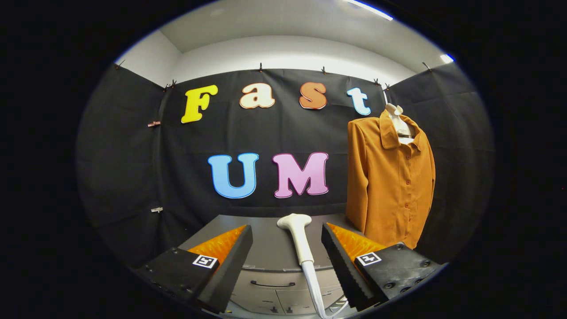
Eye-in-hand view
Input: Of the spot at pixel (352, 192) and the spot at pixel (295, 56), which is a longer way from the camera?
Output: spot at pixel (295, 56)
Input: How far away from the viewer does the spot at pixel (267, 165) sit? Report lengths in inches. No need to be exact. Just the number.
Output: 36
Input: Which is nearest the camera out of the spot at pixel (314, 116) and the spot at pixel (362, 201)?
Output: spot at pixel (362, 201)
